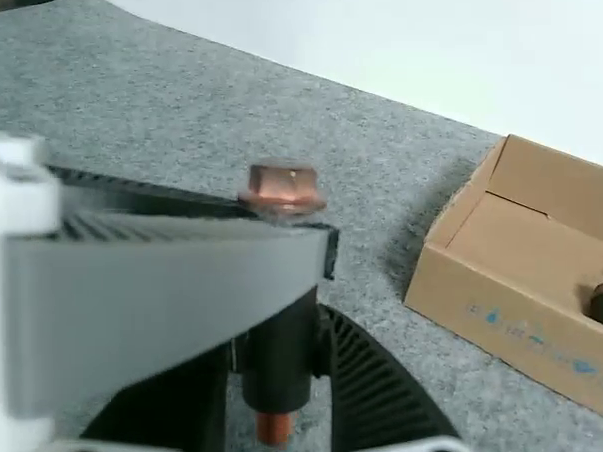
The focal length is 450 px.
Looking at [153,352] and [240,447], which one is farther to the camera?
[240,447]

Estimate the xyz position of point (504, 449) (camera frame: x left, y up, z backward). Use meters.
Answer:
(-0.092, -0.101, -0.204)

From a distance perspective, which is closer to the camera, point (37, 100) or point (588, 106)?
point (588, 106)

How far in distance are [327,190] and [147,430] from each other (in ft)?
0.952

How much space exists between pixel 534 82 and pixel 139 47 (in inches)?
17.99

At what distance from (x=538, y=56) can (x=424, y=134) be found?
0.114 meters

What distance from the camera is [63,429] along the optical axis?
0.189 metres

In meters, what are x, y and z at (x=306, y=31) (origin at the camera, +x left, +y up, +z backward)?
(-0.005, 0.208, -0.484)

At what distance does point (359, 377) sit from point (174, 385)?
0.038 meters

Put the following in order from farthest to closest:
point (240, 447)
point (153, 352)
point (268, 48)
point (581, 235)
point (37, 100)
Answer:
point (268, 48)
point (37, 100)
point (581, 235)
point (240, 447)
point (153, 352)

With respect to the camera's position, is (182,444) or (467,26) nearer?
(182,444)

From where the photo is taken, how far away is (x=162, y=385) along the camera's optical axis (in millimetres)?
88

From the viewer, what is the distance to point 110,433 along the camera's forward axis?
73 mm

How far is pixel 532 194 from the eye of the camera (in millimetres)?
334

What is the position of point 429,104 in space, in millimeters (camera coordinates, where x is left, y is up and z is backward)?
(-129, 122, -454)

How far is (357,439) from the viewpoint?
7.9 cm

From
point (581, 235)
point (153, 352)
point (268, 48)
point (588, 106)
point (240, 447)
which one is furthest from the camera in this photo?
point (268, 48)

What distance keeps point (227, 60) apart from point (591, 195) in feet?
1.390

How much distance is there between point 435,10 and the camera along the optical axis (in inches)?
16.09

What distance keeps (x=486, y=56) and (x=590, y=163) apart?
154mm

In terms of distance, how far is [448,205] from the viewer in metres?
0.268

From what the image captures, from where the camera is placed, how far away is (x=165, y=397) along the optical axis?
3.34 inches

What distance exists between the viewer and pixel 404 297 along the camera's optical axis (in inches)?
10.26
